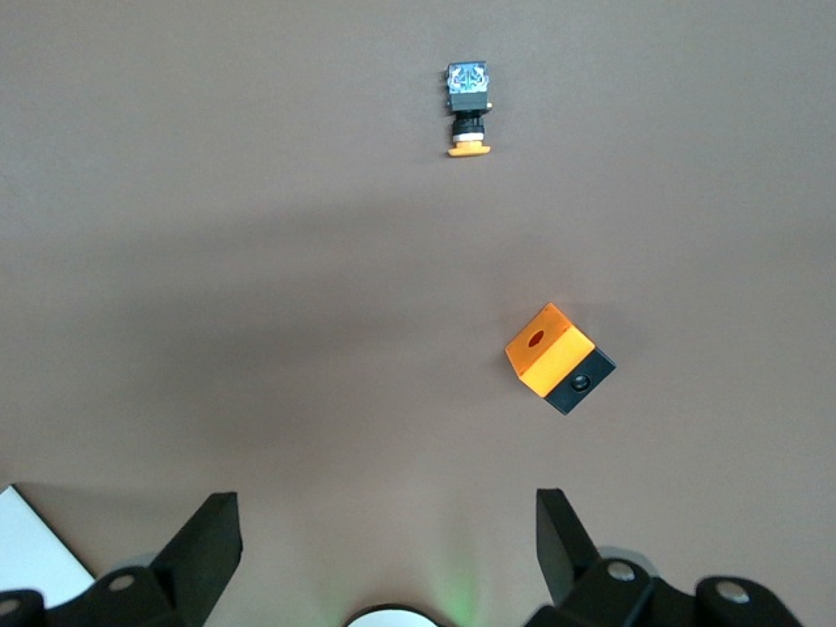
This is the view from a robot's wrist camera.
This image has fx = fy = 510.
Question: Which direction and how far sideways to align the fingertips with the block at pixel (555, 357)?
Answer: right 141 millimeters

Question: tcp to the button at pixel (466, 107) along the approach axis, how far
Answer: approx. 305 millimeters

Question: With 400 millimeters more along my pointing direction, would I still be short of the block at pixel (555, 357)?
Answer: no

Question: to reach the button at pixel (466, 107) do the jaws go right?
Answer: yes

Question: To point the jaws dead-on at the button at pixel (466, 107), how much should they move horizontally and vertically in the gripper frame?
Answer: right 54 millimeters, then up 209 millimeters

